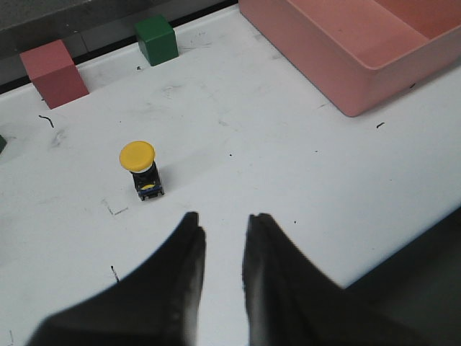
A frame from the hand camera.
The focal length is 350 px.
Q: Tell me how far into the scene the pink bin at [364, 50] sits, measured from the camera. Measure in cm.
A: 55.7
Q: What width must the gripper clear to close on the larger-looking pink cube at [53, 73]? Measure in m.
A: 0.056
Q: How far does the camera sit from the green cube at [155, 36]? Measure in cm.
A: 52.0
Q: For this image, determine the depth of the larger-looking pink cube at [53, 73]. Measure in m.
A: 0.469
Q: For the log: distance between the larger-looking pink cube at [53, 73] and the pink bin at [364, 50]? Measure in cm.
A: 45.4
